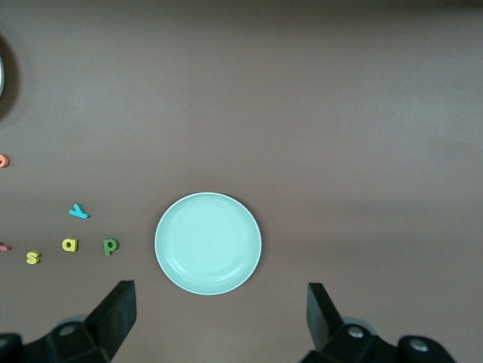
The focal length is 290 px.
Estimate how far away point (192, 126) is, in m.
0.54
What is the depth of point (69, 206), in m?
0.56
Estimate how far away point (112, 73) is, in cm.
52.8
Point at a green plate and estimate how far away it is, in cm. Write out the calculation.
Location: (207, 243)
Edges: (155, 243), (262, 243)
Apparent span = 262 - 155 = 107 px
Real span ≈ 20.0 cm
Depth = focal length * real span / apparent span = 290 * 20.0 / 107 = 54.2 cm
